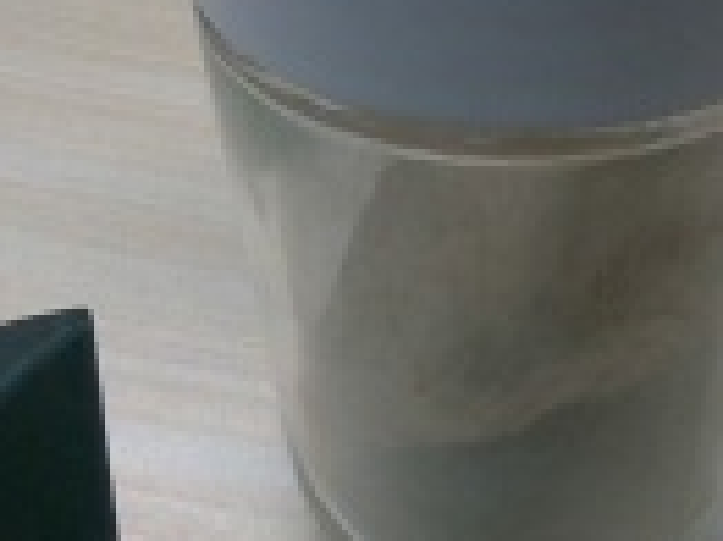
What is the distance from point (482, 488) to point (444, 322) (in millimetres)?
24

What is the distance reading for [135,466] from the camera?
0.575 ft

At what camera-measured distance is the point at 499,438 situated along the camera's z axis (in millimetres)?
116

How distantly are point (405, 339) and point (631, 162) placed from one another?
29 millimetres

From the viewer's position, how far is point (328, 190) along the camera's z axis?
103 millimetres

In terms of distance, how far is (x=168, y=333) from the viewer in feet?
0.639

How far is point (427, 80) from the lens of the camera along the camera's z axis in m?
0.090

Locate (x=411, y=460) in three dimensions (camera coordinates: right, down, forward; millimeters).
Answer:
(5, 19, 123)

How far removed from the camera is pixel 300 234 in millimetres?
110

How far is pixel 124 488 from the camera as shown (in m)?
0.173

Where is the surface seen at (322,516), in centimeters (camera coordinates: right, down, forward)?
(-0.4, 3.0, 14.7)

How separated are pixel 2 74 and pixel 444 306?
0.558 ft

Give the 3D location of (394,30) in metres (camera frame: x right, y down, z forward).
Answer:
(0.003, -0.017, 0.088)

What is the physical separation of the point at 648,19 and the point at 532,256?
24 millimetres

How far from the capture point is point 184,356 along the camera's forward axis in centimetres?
19.1

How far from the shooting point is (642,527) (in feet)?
0.422

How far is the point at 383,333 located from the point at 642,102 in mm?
35
